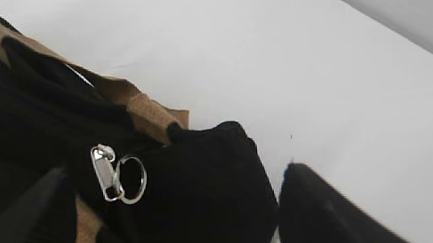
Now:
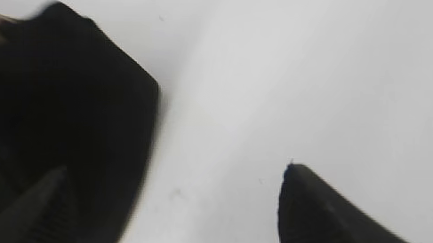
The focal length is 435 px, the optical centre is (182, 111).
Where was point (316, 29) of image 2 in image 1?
[420, 167]
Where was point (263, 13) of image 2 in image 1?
[361, 135]
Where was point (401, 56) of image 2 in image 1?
out of view
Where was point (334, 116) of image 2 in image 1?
out of view
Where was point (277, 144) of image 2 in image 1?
out of view
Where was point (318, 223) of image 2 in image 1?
on the gripper
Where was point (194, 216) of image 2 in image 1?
out of view
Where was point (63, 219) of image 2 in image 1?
on the gripper
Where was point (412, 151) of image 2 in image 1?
out of view
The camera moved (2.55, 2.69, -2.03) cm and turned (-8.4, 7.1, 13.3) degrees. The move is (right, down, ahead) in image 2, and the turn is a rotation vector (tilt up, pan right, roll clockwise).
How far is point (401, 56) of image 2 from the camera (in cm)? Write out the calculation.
Same point in image 1: out of view, so can't triangulate
Estimated depth ≈ 38.8 cm
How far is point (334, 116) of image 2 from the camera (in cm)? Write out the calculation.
Same point in image 1: out of view, so can't triangulate
Estimated depth ≈ 37.3 cm
